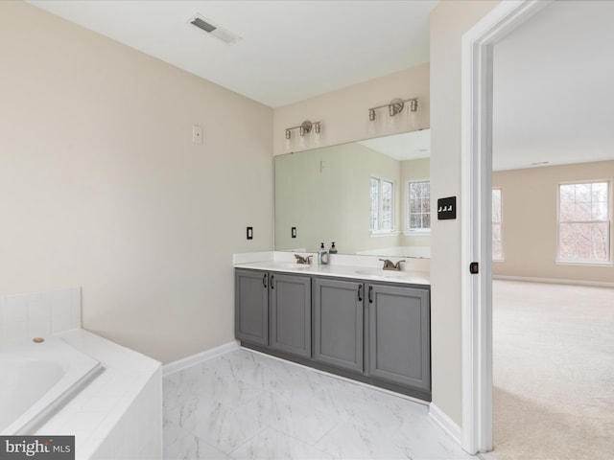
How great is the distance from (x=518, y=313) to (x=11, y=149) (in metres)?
5.45

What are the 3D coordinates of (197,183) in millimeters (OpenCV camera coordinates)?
(-937, -397, 2895)

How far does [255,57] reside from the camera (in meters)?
2.56

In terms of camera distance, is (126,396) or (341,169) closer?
(126,396)

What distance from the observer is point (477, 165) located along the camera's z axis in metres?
1.69

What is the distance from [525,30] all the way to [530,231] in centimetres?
610

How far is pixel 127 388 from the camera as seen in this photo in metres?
1.34

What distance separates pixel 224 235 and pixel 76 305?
50.7 inches

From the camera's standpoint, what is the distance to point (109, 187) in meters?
2.32

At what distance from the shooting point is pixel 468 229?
5.62 feet

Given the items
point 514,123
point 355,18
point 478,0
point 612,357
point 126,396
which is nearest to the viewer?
point 126,396

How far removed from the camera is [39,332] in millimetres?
1986

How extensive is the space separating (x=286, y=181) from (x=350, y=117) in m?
0.93

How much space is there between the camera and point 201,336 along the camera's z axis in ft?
9.62

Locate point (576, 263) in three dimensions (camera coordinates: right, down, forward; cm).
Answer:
(538, 66, 678)

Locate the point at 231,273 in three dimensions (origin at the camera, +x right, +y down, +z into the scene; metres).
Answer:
(-0.71, 0.41, 3.21)

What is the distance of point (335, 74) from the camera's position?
112 inches

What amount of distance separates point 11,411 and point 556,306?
6080 mm

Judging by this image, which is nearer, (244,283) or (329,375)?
(329,375)

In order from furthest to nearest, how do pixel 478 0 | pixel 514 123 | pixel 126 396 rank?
1. pixel 514 123
2. pixel 478 0
3. pixel 126 396

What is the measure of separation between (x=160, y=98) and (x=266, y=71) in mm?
862

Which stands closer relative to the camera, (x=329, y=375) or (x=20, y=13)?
(x=20, y=13)

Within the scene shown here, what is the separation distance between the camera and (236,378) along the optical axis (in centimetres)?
260
